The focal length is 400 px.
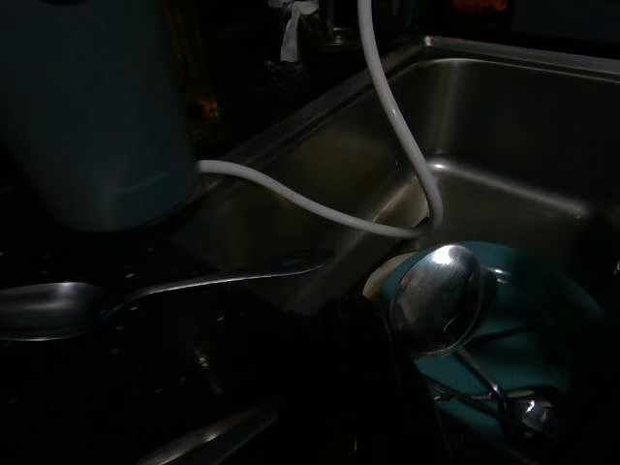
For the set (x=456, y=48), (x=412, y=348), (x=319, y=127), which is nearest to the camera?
(x=412, y=348)

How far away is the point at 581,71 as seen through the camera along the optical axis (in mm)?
465

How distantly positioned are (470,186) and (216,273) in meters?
0.476

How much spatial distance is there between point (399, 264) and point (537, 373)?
15.5 cm

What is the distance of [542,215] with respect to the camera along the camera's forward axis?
537 mm

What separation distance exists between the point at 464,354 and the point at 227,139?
0.291 metres

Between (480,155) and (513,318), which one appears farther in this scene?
(480,155)

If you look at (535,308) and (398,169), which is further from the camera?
(398,169)

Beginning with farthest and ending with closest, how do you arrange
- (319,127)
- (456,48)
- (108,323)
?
1. (456,48)
2. (319,127)
3. (108,323)

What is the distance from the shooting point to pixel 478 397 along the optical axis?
325mm

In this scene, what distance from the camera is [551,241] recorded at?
0.503 m

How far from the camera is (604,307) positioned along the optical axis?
0.424 metres

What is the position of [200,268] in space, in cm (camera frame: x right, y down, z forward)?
(-6.5, 2.2, 23.5)

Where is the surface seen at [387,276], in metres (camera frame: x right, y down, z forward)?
(0.082, 0.046, 0.393)

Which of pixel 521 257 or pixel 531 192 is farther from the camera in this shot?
pixel 531 192

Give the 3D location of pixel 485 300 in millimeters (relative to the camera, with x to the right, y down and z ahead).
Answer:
(163, 63, 348)

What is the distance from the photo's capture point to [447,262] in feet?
1.137

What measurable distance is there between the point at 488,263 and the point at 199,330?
0.341 meters

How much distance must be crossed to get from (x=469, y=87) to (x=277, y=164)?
33.2 centimetres

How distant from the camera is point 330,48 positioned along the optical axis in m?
0.467

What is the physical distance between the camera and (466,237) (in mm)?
522

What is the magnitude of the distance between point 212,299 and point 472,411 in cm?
24.0

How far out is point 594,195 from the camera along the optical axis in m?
0.526
